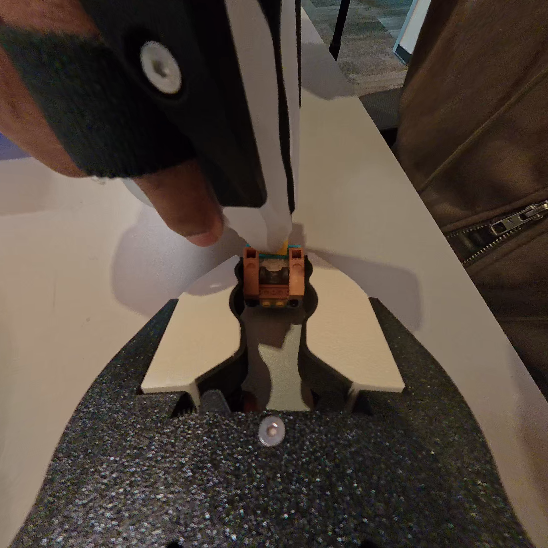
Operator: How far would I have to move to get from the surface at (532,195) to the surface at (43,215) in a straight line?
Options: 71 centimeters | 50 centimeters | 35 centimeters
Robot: 35 centimeters
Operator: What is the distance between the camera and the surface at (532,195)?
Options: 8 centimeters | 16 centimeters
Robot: 16 centimeters
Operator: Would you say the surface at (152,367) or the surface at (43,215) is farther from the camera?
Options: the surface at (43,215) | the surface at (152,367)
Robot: the surface at (43,215)
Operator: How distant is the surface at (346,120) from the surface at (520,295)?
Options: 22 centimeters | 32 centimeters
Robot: 22 centimeters
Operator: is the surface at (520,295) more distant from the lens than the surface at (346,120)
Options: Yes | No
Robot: No
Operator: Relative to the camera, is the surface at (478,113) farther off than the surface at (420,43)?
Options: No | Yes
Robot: No
